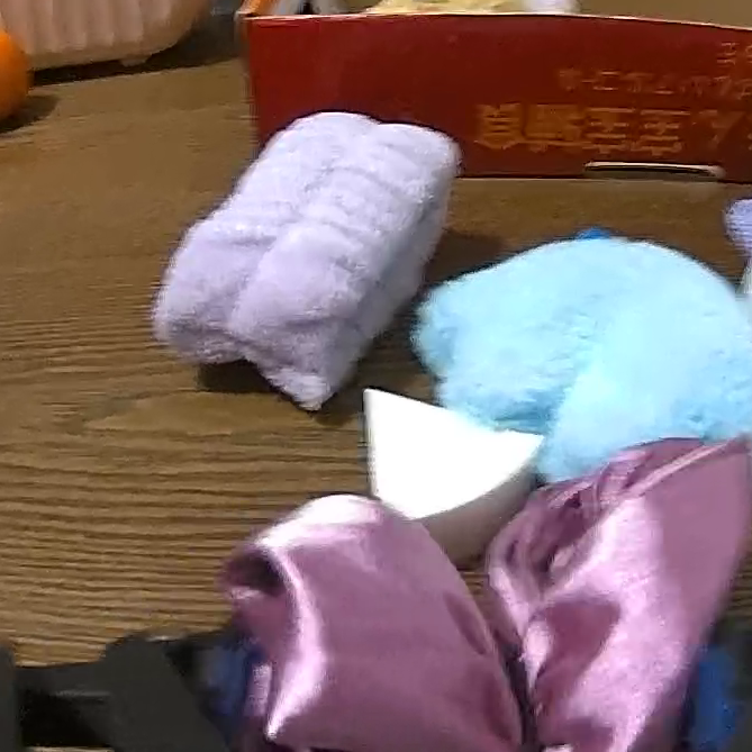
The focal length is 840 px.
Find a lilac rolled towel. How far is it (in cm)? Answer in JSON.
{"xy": [305, 251], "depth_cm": 20.4}
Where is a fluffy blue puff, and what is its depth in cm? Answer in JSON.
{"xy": [597, 346], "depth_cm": 19.1}
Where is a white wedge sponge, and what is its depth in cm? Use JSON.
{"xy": [434, 464], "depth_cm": 17.8}
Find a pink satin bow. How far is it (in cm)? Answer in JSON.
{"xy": [485, 627], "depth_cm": 11.9}
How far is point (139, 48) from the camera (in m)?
0.434
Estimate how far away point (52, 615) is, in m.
0.166
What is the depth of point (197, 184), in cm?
32.5
